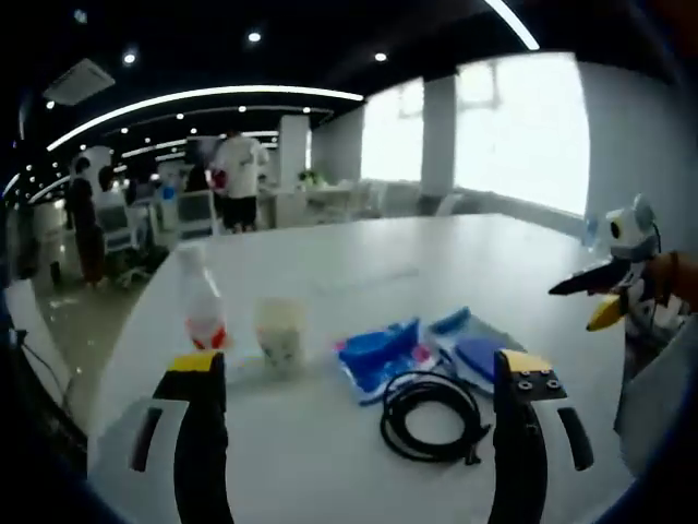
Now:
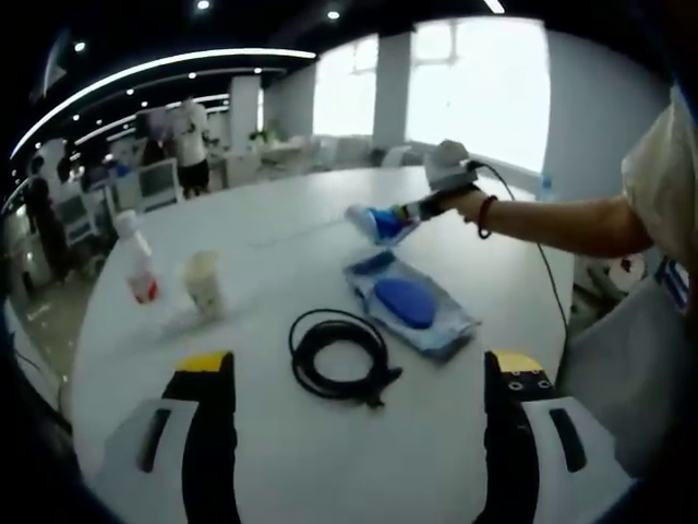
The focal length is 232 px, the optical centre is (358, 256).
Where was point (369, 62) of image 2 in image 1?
[415, 106]
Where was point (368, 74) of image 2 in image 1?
[415, 119]
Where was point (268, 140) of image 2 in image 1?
[317, 181]
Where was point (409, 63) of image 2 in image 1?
[455, 108]
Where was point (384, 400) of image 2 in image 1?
[475, 459]
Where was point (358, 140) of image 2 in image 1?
[406, 186]
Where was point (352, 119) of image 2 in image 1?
[400, 164]
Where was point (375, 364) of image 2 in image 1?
[466, 426]
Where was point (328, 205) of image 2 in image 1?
[393, 255]
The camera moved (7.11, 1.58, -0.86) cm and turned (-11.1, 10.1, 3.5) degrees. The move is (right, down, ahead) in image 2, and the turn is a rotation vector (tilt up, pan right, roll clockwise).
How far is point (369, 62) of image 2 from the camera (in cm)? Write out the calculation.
In image 1: (415, 106)
Lens distortion: too large to triangulate
Estimated depth ≈ 260.4 cm
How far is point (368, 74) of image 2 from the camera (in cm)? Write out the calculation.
In image 1: (415, 119)
Lens distortion: too large to triangulate
Estimated depth ≈ 272.1 cm
